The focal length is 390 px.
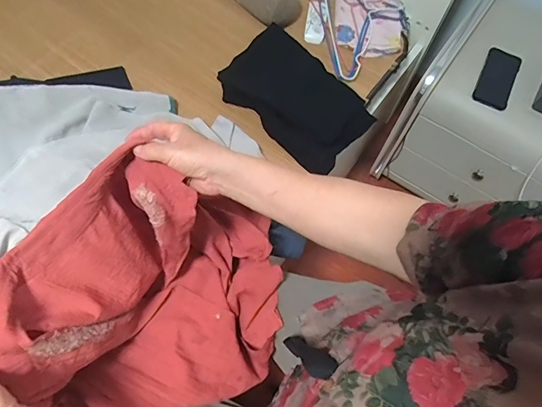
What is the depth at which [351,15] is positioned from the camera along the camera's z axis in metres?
1.040

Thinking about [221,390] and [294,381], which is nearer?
[294,381]

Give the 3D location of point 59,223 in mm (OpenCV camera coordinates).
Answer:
(-242, 23, 452)

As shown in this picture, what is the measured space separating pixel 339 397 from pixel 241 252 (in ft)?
1.187

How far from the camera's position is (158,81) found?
1.011 m

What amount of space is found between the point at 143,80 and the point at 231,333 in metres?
0.712

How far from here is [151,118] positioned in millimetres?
865

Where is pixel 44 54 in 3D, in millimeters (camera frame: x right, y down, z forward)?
(-610, -401, 1063)

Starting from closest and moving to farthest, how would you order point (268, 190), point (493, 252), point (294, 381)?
point (493, 252) → point (268, 190) → point (294, 381)

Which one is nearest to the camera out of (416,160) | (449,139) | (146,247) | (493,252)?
(493,252)

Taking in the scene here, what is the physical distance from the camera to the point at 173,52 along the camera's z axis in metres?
1.044

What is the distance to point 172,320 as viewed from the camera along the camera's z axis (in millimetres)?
619

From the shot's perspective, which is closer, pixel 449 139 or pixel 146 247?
pixel 146 247

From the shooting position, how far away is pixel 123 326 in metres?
0.552

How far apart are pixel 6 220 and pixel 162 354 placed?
0.314 metres

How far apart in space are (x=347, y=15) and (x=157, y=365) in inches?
37.01

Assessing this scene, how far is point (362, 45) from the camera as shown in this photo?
0.991 metres

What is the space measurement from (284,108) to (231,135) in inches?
5.26

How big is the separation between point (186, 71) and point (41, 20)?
1.539ft

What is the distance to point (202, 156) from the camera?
437 mm

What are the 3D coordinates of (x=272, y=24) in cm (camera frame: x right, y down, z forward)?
(0.3, -45.8, 100.9)

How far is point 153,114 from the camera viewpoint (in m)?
0.868

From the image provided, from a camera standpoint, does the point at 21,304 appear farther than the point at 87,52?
No
